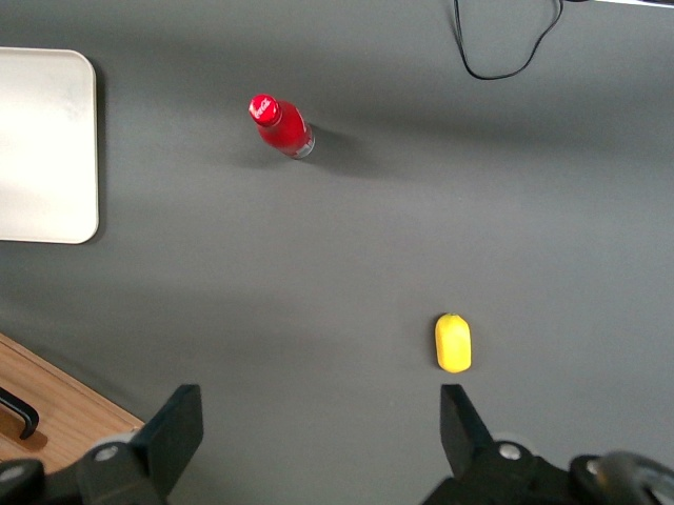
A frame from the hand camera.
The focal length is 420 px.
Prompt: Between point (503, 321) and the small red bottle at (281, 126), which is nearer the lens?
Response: The small red bottle at (281, 126)

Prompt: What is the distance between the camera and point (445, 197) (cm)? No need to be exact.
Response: 58 centimetres

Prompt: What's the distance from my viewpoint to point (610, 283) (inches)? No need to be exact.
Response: 23 inches

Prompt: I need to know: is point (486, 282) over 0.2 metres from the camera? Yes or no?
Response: Yes

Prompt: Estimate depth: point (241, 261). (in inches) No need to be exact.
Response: 23 inches

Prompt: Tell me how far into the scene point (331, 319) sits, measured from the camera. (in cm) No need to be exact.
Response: 60 centimetres

